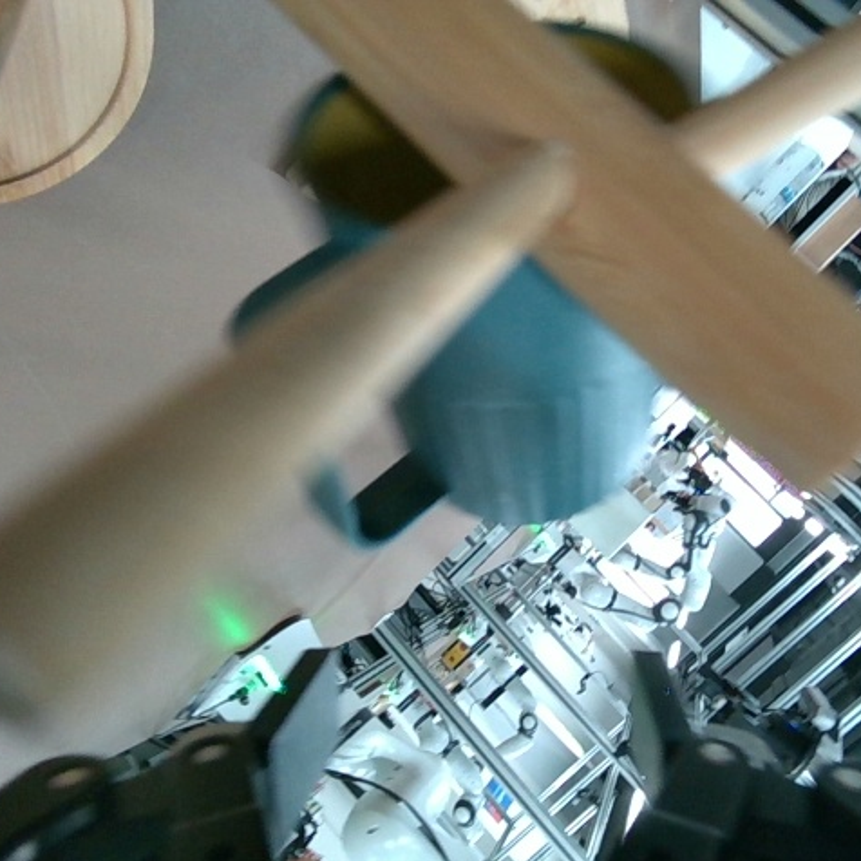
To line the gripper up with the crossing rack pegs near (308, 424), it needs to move 1.6 centimeters left.
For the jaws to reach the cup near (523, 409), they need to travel 0.9 centimeters right, 7.0 centimeters up and 1.2 centimeters back.
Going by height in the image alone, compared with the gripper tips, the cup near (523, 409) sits higher.
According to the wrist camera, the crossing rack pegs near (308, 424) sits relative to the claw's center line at 7.1 centimeters up.
